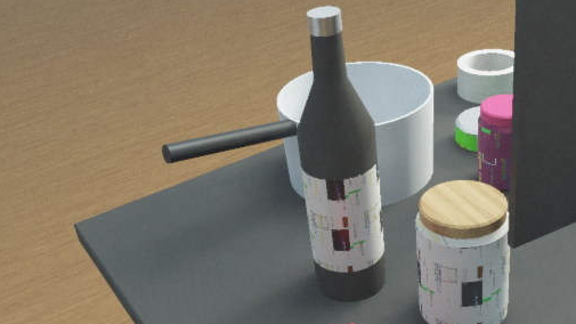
Question: What distance is the bottle at (340, 171) from the camera at?
a) 28 inches
b) 44 inches
Answer: a

Question: depth from camera for the jar at (463, 257)
a) 104 inches
b) 13 inches
c) 26 inches
d) 52 inches
Answer: c

Question: What distance is the spot at (286, 126) from the camera at?
a) 18 inches
b) 4 inches
c) 36 inches
d) 9 inches
Answer: c

Question: depth from camera for the spot at (333, 150)
a) 47 inches
b) 27 inches
Answer: b

Question: Guess how far the spot at (262, 106) is from the lens.
a) 115 inches
b) 863 inches
c) 441 inches
d) 225 inches
Answer: a

Question: camera to the spot at (405, 162) distance pls
a) 69 inches
b) 36 inches
c) 19 inches
d) 10 inches
Answer: b

